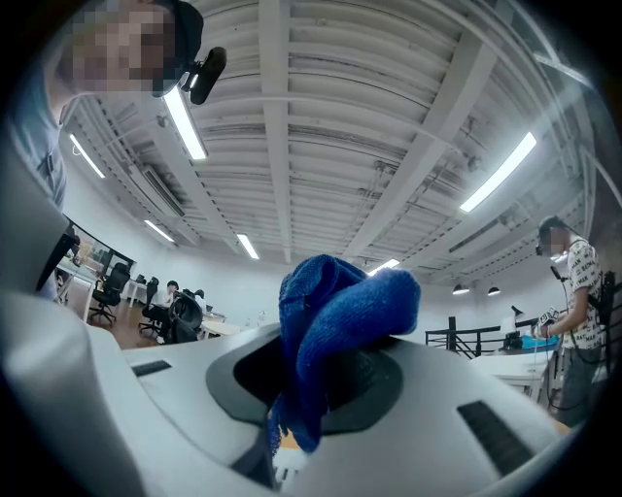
How far off is the spot at (219,176) from whoever took this picture?

The picture puts the spot at (219,176) at a depth of 6.9ft.

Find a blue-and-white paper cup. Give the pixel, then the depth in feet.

I can't find the blue-and-white paper cup in this picture.

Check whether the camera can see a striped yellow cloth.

nope

The spot at (320,166) is it farther from camera than the cloth?

yep

